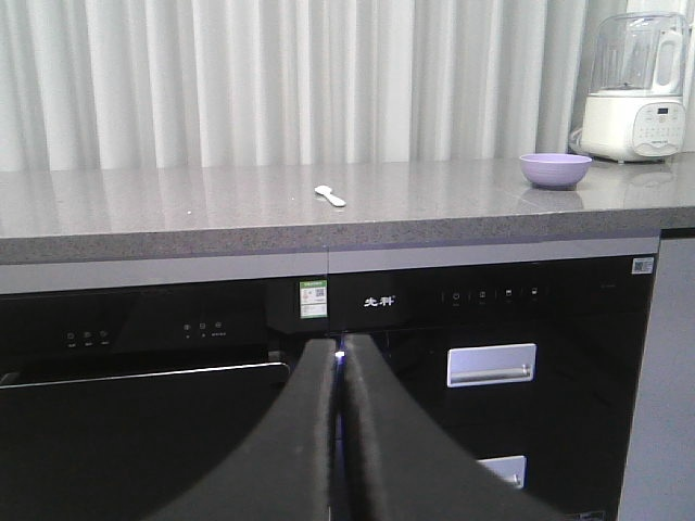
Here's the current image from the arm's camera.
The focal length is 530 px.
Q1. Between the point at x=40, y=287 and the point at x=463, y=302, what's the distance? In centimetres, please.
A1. 66.5 centimetres.

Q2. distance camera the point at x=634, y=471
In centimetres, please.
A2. 107.7 centimetres.

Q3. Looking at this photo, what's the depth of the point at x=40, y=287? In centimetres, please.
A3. 80.3 centimetres.

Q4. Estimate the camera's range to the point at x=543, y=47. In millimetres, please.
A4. 1435 millimetres.

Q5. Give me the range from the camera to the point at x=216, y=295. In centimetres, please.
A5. 85.4 centimetres.

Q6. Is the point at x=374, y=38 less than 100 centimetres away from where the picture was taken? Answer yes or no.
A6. No.

